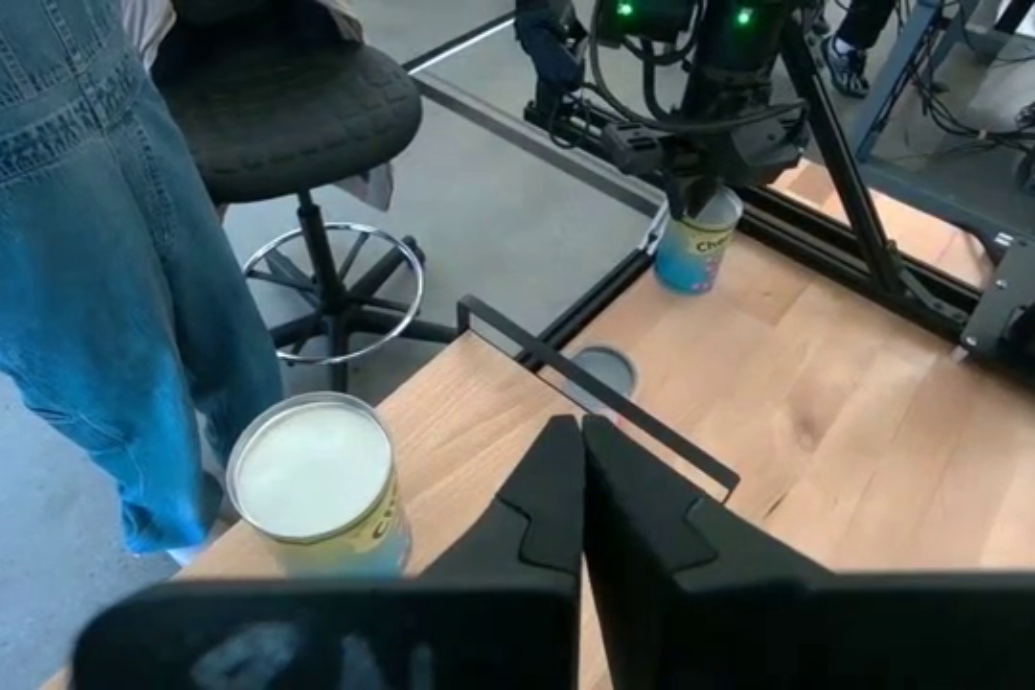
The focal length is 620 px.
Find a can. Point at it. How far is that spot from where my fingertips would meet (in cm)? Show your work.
Where the fingertips would meet: at (579, 447), depth ≈ 10.9 cm
Can: at (311, 462), depth ≈ 25.9 cm
Ahead = object depth − fingertip depth = 25.9 − 10.9 = 15.0 cm
Right of the fingertips ≈ -9.8 cm
Down from the fingertips ≈ 3.2 cm
Straight-line distance = √(ahead² + right² + down²) = √(15.0² + (-9.8)² + 3.2²) = 18.2 cm
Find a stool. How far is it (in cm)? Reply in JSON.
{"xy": [294, 115], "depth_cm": 102.1}
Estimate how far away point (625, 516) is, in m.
0.073
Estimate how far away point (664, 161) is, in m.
0.524
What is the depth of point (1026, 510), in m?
0.515
